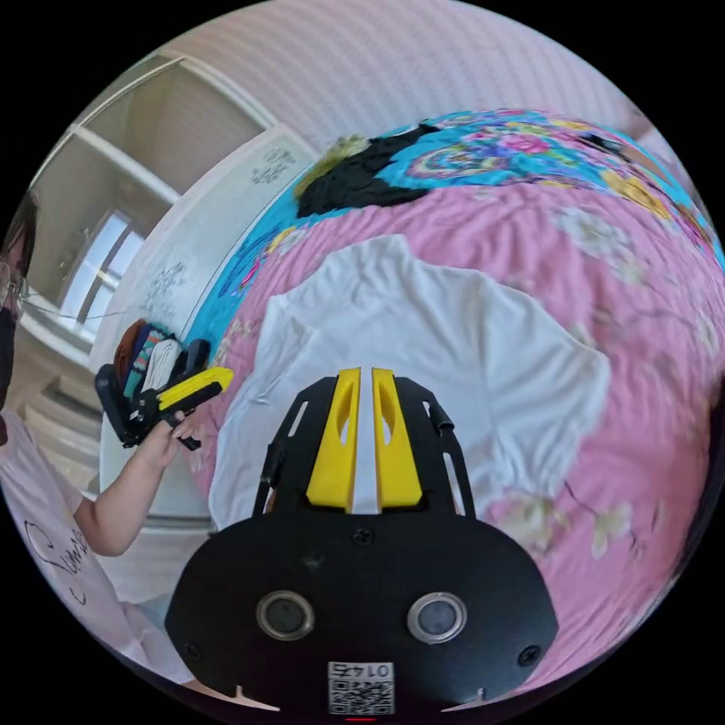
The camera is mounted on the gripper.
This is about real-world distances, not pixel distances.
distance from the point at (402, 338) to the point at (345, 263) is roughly 23.6 cm
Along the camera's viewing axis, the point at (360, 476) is 25.8 cm out.
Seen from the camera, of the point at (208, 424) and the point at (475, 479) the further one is the point at (208, 424).
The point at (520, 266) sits 23.2 cm from the camera.
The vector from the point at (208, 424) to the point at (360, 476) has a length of 50.1 cm.
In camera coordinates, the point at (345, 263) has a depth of 42.3 cm.
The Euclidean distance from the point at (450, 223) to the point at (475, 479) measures 41.0 cm.
